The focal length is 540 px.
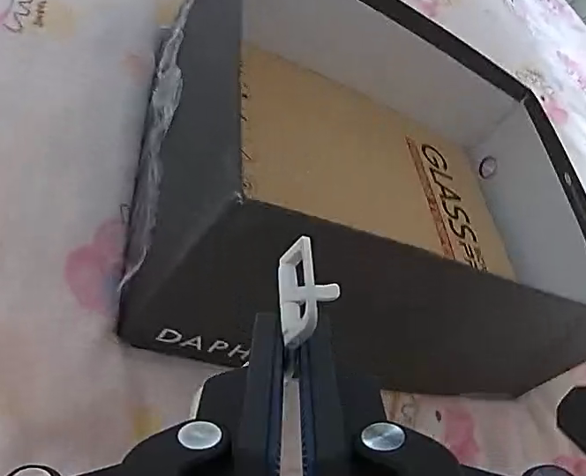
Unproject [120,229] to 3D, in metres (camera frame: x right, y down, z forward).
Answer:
(-0.082, -0.003, 0.251)

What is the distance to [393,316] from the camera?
234 millimetres

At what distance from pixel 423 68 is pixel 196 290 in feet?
0.954

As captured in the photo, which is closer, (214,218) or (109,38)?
(214,218)

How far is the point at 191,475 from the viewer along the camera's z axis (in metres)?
0.071

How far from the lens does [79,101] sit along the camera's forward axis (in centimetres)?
26.6

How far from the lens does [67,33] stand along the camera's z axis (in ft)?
0.917

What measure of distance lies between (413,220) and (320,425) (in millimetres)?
288

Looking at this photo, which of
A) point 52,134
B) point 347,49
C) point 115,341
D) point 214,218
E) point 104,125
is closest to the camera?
point 214,218

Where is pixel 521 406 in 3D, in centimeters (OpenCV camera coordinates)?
(16.8, 12.7, 36.3)

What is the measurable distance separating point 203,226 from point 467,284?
4.54 inches

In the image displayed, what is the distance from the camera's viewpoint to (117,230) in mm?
249

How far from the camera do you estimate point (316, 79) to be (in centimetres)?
39.4

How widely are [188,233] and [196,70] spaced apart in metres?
0.093

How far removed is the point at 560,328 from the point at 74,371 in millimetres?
249

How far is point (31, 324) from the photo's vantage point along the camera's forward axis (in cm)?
19.8

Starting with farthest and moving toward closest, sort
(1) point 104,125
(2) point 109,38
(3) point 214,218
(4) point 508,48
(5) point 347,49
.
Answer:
1. (4) point 508,48
2. (5) point 347,49
3. (2) point 109,38
4. (1) point 104,125
5. (3) point 214,218

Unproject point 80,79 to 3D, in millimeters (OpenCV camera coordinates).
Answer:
(-117, -86, 273)

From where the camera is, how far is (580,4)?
33.52 inches

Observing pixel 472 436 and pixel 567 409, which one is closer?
pixel 567 409

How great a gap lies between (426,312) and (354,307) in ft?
0.119

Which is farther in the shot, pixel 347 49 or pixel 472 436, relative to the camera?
pixel 347 49

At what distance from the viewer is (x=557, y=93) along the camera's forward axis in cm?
62.0
